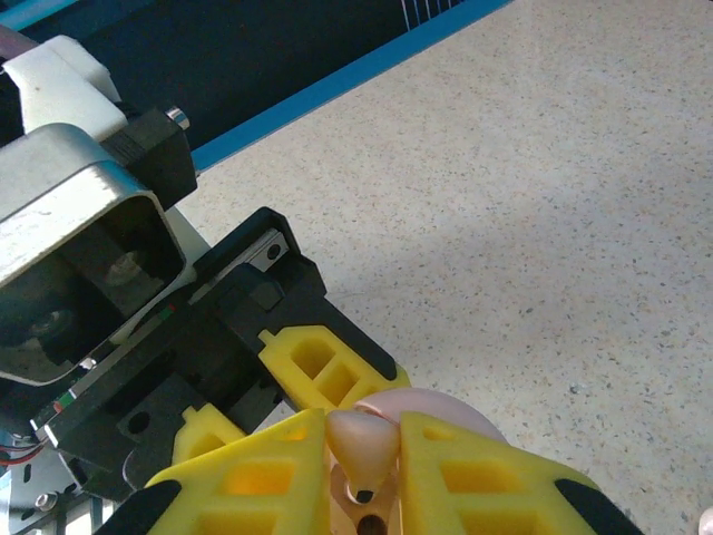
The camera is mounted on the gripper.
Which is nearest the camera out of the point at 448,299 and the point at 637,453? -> point at 637,453
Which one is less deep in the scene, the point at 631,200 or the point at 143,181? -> point at 143,181
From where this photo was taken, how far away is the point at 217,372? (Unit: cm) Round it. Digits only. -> 14
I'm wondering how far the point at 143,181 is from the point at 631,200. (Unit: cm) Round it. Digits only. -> 38
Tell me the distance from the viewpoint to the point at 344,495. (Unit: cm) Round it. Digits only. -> 9
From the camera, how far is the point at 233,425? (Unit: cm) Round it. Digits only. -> 11
